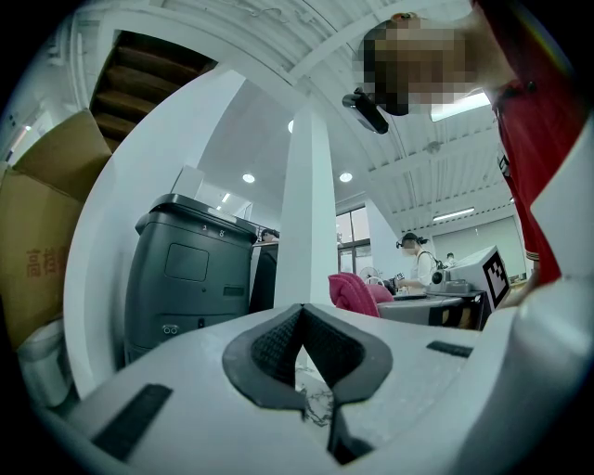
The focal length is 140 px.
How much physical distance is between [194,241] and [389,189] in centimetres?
328.5

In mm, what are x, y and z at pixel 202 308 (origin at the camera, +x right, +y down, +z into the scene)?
(-371, 281, 442)

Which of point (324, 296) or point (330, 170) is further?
point (330, 170)

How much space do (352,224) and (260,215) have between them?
404.9cm

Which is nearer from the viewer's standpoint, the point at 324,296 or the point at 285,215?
the point at 324,296

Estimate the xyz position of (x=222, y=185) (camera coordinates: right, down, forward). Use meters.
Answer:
(-2.431, -1.610, 3.967)

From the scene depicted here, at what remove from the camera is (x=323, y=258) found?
0.606 meters

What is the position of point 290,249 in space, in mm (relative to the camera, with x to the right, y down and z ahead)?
(-44, 64, 669)

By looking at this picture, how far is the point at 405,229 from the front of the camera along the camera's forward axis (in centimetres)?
435.8

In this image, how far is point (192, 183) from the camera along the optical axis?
1318mm

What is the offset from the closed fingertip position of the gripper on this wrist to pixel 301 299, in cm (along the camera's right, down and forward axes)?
(0.0, 20.2, 42.4)

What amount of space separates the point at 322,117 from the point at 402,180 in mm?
2134

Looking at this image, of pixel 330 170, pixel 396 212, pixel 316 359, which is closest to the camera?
pixel 316 359

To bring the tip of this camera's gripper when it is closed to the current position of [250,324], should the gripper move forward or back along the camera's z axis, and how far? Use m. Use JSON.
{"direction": "back", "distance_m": 0.039}

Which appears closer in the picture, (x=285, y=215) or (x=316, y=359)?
(x=316, y=359)

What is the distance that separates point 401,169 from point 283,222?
90.69 inches

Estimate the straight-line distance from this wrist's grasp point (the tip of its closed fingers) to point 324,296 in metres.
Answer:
0.498

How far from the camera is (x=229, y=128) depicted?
222.1 cm

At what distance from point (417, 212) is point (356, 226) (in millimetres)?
2957

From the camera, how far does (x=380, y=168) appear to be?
2.092m

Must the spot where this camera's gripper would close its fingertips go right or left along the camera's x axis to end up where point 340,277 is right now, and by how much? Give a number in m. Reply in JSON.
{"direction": "right", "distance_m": 0.043}

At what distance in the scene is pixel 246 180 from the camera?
3774mm

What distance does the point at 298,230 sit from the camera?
2.163 feet

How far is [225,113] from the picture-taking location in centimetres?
190.8

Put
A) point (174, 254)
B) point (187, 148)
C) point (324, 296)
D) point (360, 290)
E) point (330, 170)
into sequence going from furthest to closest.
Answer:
point (187, 148), point (330, 170), point (324, 296), point (174, 254), point (360, 290)

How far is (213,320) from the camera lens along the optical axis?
461 millimetres

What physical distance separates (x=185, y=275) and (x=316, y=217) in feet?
1.918
